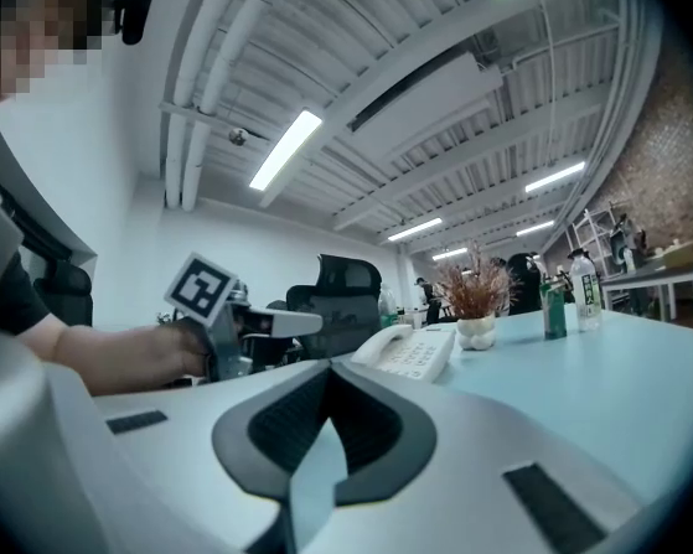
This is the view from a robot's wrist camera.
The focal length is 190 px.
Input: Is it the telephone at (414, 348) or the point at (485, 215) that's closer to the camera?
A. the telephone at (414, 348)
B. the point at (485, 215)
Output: A. the telephone at (414, 348)
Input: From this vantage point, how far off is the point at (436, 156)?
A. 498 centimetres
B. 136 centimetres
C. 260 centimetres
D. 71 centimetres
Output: C. 260 centimetres
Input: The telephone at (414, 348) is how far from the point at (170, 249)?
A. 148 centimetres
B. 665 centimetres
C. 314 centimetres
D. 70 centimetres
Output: C. 314 centimetres
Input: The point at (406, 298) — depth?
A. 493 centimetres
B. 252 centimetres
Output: A. 493 centimetres
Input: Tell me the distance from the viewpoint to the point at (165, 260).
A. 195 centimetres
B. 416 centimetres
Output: A. 195 centimetres
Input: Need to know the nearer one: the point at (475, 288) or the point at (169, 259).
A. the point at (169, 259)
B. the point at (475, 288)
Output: B. the point at (475, 288)
